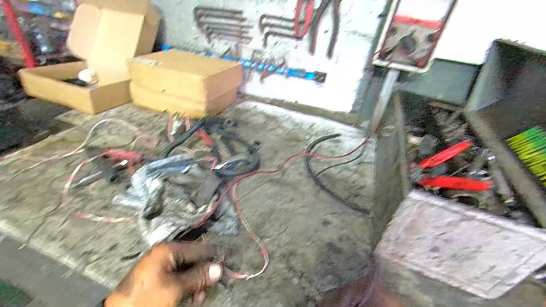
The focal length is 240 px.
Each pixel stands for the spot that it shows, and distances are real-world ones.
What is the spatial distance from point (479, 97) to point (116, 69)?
124.6cm

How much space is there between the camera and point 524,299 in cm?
38.5

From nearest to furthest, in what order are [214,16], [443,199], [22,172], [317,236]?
[443,199] → [317,236] → [22,172] → [214,16]

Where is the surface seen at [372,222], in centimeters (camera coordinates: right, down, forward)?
(19.7, 13.8, 48.0)

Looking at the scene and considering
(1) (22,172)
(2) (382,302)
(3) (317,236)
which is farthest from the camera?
(1) (22,172)

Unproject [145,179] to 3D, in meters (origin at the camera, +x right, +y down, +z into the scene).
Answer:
(-0.232, 0.048, 0.441)

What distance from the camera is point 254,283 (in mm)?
357

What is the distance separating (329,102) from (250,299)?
25.52 inches

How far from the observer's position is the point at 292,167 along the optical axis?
591 mm

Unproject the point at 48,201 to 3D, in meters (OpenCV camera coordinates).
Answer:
(-0.413, 0.089, 0.447)

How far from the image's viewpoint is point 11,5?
0.765 m

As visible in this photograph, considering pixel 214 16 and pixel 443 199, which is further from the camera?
pixel 214 16

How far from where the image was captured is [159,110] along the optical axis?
779 mm

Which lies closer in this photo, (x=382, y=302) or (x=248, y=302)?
(x=382, y=302)

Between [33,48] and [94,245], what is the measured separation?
86.1cm

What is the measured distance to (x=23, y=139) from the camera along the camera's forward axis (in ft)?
1.920

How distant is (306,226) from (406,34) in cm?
46.8

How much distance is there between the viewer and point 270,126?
766 millimetres

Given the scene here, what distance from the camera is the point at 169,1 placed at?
810 millimetres

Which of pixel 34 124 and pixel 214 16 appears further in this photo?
pixel 214 16

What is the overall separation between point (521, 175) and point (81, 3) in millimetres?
1308

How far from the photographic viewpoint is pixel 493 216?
0.312 meters

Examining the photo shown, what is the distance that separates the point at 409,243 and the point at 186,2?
905 millimetres
